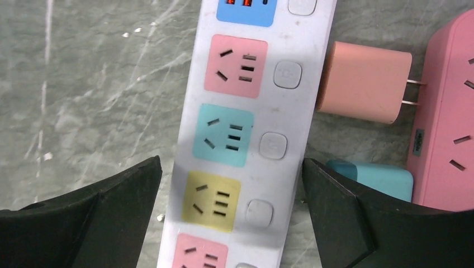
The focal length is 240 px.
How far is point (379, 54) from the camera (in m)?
0.130
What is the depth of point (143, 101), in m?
0.186
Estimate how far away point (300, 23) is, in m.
0.136
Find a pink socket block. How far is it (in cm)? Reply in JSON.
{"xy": [447, 128], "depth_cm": 12.5}
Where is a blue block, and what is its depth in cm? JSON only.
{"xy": [374, 178], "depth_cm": 13.9}
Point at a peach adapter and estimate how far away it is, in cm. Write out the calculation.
Pixel: (364, 82)
Opposite edges: (365, 119), (378, 48)
Span in the image = √((378 − 365)² + (119 − 48)²) = 72 px
Real span ≈ 3.9 cm
Distance = focal length × real span / span in the image = 240 × 3.9 / 72 = 13.0 cm
